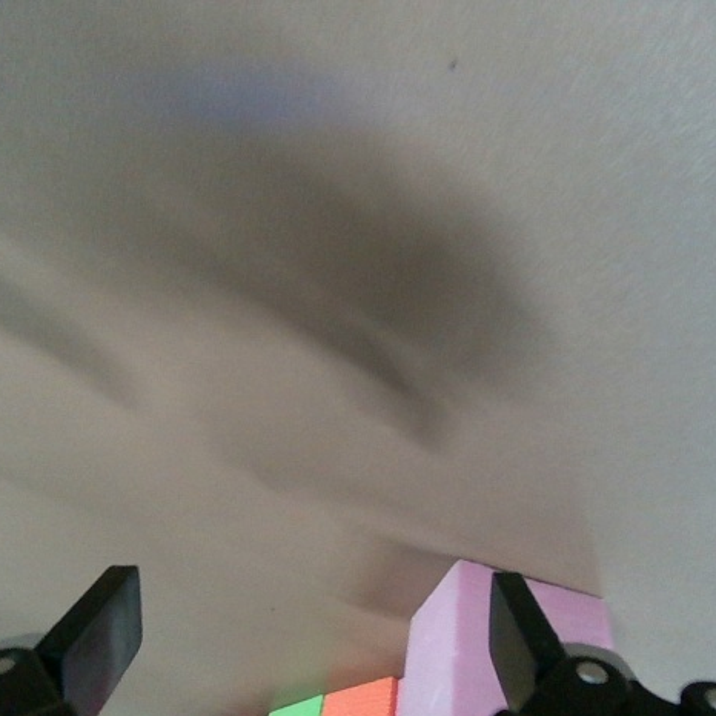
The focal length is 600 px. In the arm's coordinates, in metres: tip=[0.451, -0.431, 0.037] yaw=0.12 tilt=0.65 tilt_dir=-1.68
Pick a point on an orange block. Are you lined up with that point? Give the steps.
Orange block: pixel (360, 710)
Where the gripper would land if lowered straight down: (344, 474)
Error right in the picture ≈ 0.005 m
Error up in the picture ≈ -0.183 m
Picture right, in the arm's axes = (cos(yaw), sin(yaw)) = (cos(0.12), sin(0.12)) = (0.993, 0.120)
Picture up, in the arm's axes = (-sin(yaw), cos(yaw)) = (-0.120, 0.993)
Move = error right × picture right + error up × picture up = 0.005 × (0.993, 0.120) + (-0.183) × (-0.120, 0.993) = (0.027, -0.181) m
Target = tip + move = (0.451, -0.431) + (0.027, -0.181) = (0.478, -0.612) m
Length of the move = √(0.027² + (-0.181)²) = 0.183 m
Lined up (within 0.02 m)? 0.183 ≥ 0.02, so no
